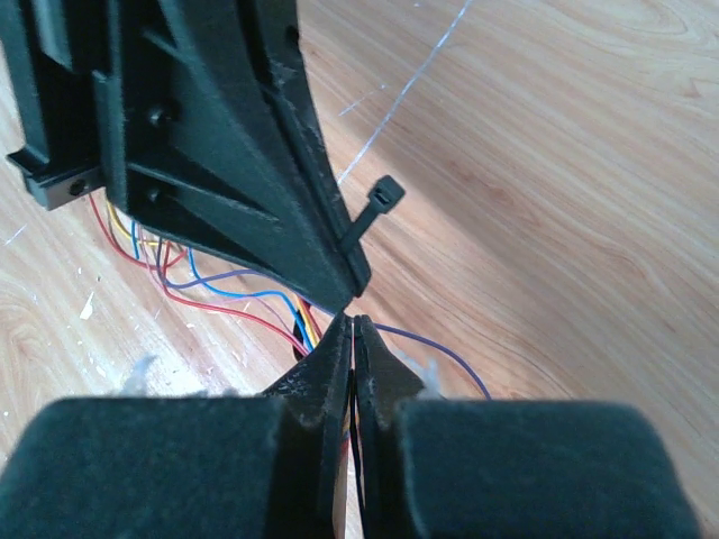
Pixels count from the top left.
Operator: Measured from the camera, is the spot at x=194, y=94 farther than the spot at x=469, y=186?
Robot: no
Operator: Am I right that the spot at x=333, y=113 is closer to the camera than the spot at x=548, y=332, or not?
Robot: no
Operator: Range to the spot at x=521, y=215?
Robot: 211 mm from the camera.
Operator: Is the spot at x=455, y=30 farther from the camera than the spot at x=98, y=154, or is it the other way around?
Robot: The spot at x=455, y=30 is further.
Operator: If you measured straight from the spot at x=455, y=30 to the spot at x=469, y=186 with a ruler, what would you get?
Robot: The distance is about 93 mm.
